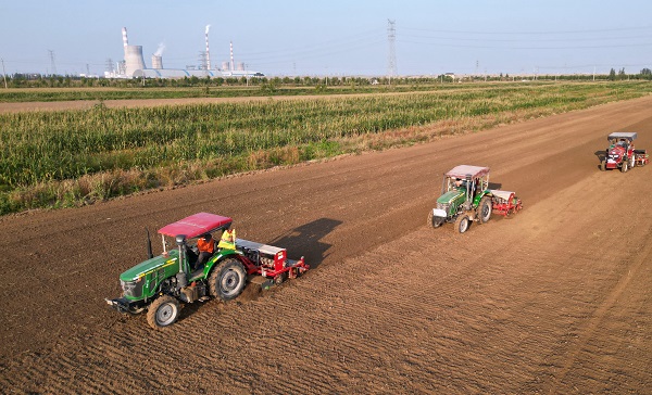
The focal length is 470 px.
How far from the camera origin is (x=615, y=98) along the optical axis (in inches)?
2571

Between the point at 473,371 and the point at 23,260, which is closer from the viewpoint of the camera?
the point at 473,371

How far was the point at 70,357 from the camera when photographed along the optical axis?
24.4 ft

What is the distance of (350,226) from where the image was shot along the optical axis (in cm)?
1365

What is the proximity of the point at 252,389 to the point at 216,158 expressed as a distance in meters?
15.6

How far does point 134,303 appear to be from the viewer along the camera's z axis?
8.16 meters

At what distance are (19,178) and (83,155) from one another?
3033 mm

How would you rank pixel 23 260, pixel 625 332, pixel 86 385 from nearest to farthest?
1. pixel 86 385
2. pixel 625 332
3. pixel 23 260

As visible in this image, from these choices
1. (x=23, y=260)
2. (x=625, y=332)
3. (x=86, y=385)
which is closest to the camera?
(x=86, y=385)

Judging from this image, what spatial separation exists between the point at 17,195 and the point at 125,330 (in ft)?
30.4

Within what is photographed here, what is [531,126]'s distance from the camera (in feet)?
121

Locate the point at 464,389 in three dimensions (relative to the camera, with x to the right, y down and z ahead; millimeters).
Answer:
(1936, 2680, 6613)

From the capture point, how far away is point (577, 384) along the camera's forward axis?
22.1 feet

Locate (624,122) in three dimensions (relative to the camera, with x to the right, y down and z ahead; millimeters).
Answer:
(25055, -6344, 39750)

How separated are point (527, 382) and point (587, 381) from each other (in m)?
0.88

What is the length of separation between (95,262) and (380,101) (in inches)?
1797

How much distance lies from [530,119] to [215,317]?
39.1 m

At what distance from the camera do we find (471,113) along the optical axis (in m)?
42.9

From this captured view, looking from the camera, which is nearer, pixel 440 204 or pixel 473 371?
pixel 473 371

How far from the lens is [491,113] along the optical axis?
4400 centimetres

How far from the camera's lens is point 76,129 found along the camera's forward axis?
83.3 ft

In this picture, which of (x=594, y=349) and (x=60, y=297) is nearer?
(x=594, y=349)

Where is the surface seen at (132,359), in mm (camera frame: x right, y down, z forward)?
(-3020, 2529, 7367)
